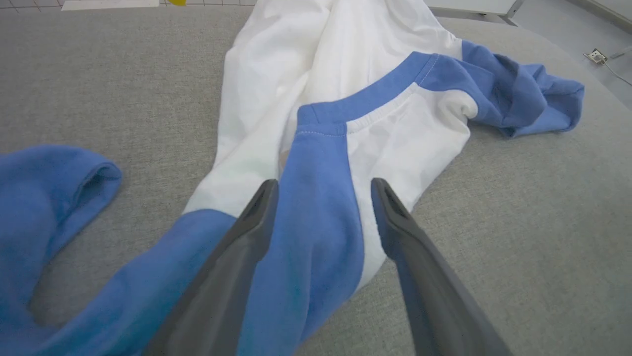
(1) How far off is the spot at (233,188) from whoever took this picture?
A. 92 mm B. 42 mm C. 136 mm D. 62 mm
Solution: C. 136 mm
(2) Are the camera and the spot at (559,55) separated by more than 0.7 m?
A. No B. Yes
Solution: A. No
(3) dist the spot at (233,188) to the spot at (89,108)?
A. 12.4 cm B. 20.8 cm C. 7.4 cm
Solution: A. 12.4 cm
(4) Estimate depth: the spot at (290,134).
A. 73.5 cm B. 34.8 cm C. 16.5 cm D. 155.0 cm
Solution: C. 16.5 cm
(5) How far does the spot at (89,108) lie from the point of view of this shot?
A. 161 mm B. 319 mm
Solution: A. 161 mm
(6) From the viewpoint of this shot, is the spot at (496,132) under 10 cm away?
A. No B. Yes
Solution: A. No
